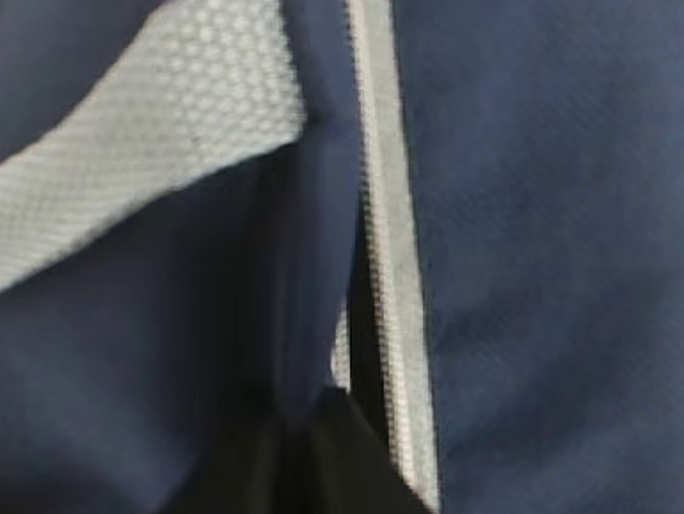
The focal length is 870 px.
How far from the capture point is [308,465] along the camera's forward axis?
10.0cm

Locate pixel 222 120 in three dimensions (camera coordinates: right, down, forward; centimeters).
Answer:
(-1.4, -1.6, 10.0)

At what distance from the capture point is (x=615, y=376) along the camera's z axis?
126 mm

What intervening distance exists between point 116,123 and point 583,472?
0.265 ft

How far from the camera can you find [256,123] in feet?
0.33

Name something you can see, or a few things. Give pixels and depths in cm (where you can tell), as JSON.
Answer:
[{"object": "bag", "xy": [546, 205], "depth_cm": 12.1}, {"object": "zipper", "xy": [377, 169]}]

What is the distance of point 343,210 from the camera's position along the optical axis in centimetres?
10.5

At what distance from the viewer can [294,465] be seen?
106 mm

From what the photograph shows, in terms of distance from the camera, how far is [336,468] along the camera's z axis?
0.09 m

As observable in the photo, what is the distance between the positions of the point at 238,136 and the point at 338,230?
0.054 feet

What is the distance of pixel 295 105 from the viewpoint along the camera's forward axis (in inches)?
3.94

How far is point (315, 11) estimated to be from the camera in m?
0.10

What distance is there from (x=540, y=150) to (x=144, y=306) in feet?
0.19

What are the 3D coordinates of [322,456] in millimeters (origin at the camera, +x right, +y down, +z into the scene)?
(-2, 22, 97)
